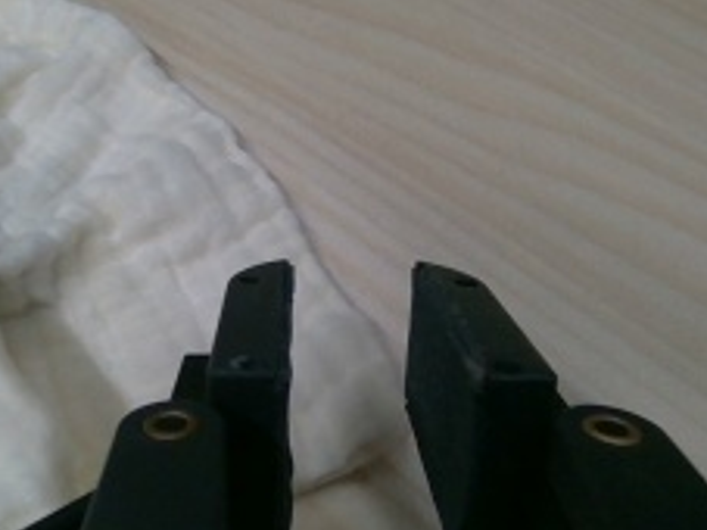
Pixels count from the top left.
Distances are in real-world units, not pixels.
- direct distance the spot at (677, 332)–the spot at (369, 441): 0.068 metres.
- the spot at (14, 453) or the spot at (677, 332) nearer camera: The spot at (14, 453).
- the spot at (147, 229) to the spot at (683, 229) straight line: 0.121 metres.
- the spot at (219, 113) camera depth: 0.173 metres.
- the spot at (147, 229) z-depth: 0.155 metres.
- measured depth of the spot at (683, 229): 0.159 metres.
- sensor-to-spot at (369, 441) distance: 0.133 metres.
- the spot at (260, 381) z-depth: 0.071 metres.
